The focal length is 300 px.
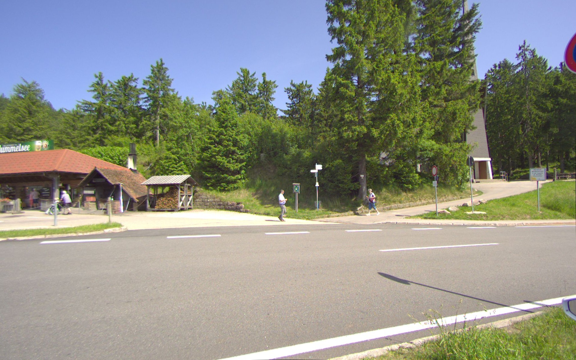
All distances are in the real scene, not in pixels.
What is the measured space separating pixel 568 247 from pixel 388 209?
12.6m

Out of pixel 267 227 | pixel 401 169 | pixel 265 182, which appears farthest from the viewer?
pixel 265 182

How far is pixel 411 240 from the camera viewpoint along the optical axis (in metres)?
8.25

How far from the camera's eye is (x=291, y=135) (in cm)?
3083

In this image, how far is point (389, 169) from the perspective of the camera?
2470 cm

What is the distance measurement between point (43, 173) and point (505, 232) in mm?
32424

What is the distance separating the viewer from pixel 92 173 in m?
25.1

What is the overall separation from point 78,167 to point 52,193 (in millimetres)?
2831

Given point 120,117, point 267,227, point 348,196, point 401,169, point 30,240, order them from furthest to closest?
point 120,117
point 401,169
point 348,196
point 267,227
point 30,240

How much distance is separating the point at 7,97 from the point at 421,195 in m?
69.8

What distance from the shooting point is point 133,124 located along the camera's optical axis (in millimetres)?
60741

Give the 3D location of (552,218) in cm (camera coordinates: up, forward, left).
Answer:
(-182, 1547, -1373)

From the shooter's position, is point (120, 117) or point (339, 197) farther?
point (120, 117)

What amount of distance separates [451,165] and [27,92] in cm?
6927

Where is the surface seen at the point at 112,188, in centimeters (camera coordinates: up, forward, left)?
(-56, 2560, 1539)

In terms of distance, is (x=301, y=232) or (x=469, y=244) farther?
(x=301, y=232)

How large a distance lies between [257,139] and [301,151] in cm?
439

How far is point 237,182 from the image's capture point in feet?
86.8

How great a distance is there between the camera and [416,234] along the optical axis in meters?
9.52

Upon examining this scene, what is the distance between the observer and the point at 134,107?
2295 inches

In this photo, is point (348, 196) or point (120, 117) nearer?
point (348, 196)

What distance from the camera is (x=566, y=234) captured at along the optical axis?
977 centimetres

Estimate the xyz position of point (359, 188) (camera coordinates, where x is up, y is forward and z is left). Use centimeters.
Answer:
(-47, 2144, -505)
